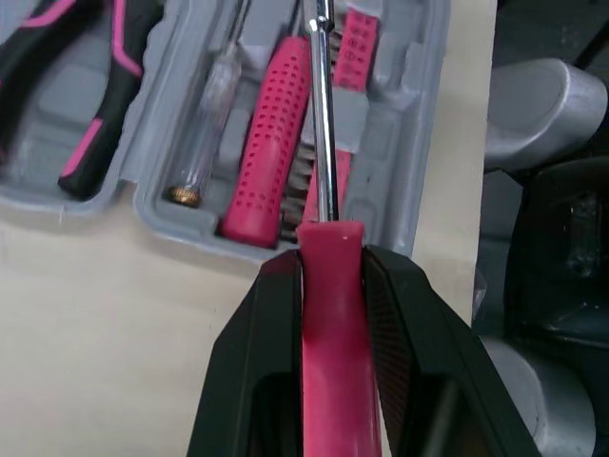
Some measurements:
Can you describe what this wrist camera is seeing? An open grey plastic tool case sits on a pale tabletop, holding pink-handled tools and a tool with a clear handle, with black and pink handles on the left side. In the foreground, two black gripper fingers are around a pink handle with a shiny metal shaft. Dark and grey equipment is visible past the table's edge on the right.
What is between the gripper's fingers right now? A pink-handled tool with a metal shaft
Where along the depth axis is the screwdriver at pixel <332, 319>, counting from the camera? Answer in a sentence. From the look of it, the screwdriver at pixel <332, 319> is 3.6in from the camera.
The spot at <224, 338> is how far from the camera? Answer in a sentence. The estimated depth of the spot at <224, 338> from the camera is 2.6in.
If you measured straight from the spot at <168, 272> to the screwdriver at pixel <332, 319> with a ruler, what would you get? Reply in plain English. Straight-line distance, the spot at <168, 272> to the screwdriver at pixel <332, 319>: 4.1in.
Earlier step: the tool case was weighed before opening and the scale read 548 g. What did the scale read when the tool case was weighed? The scale read 548 g.
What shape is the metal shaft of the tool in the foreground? Long, thin and straight, like a rod
